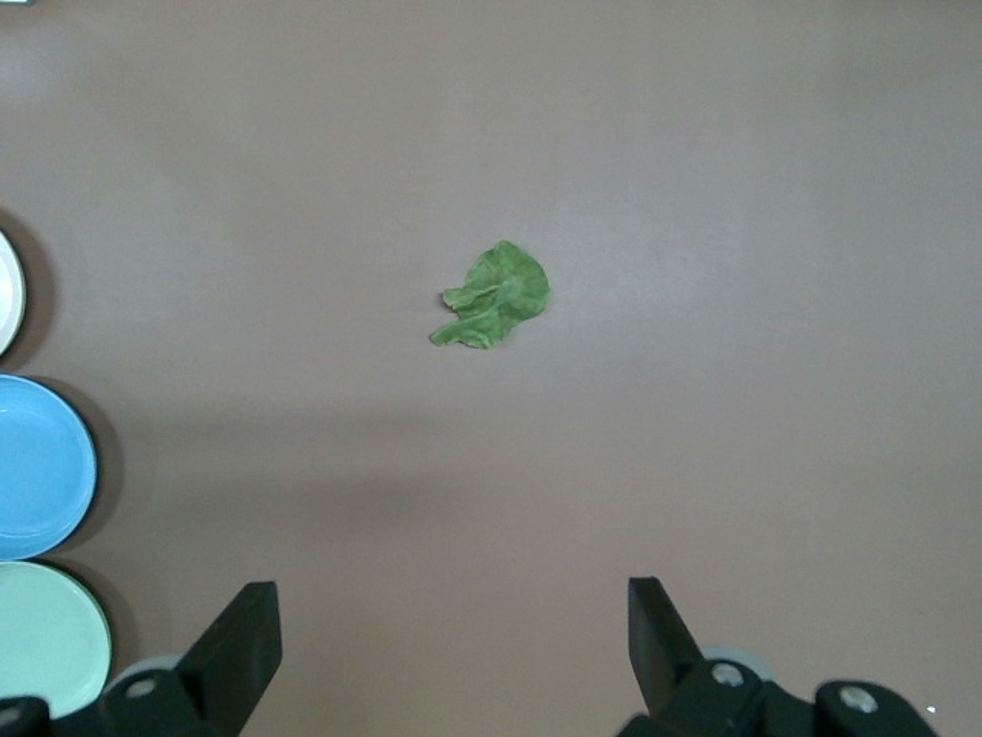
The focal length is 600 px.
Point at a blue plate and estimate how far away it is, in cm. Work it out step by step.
Position in the image: (46, 444)
Edge pixels: (48, 389), (48, 548)
Size in pixels = 548 - 389 = 159 px
Actual size ~ 17.1 cm
Distance from the camera = focal length * actual size / size in pixels = 600 * 17.1 / 159 = 64.5 cm
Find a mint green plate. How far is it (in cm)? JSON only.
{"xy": [56, 644], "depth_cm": 64.8}
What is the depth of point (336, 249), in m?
0.628
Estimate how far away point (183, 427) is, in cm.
64.1
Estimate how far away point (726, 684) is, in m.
0.101
